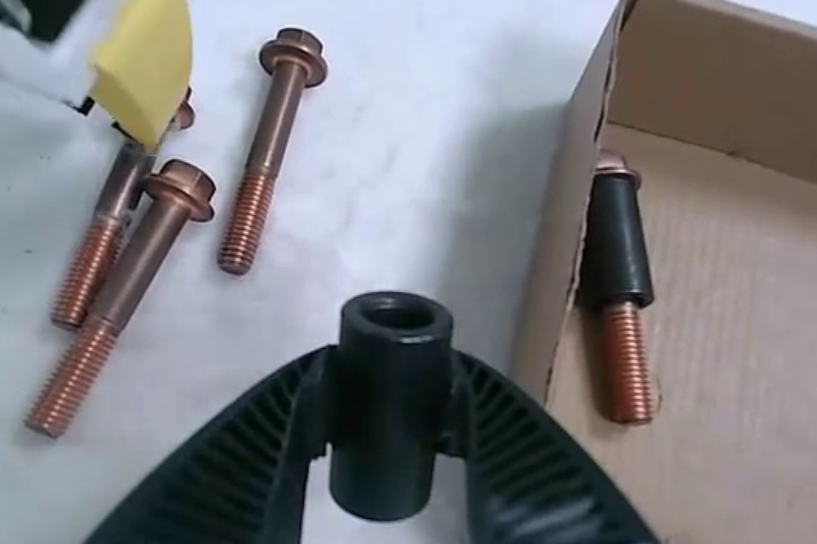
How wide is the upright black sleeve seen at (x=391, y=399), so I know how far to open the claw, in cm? I'd put it at 2.0 cm.
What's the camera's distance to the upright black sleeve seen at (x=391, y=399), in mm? About 118 mm from the camera.
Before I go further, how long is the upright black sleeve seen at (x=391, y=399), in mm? Roughly 42 mm at its longest.
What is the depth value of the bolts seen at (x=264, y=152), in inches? It's about 7.9 in away.
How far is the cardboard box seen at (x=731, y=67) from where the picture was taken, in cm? Somewhere near 19.2 cm.
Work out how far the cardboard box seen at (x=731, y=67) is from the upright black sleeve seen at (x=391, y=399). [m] Roughly 0.142 m in a straight line.
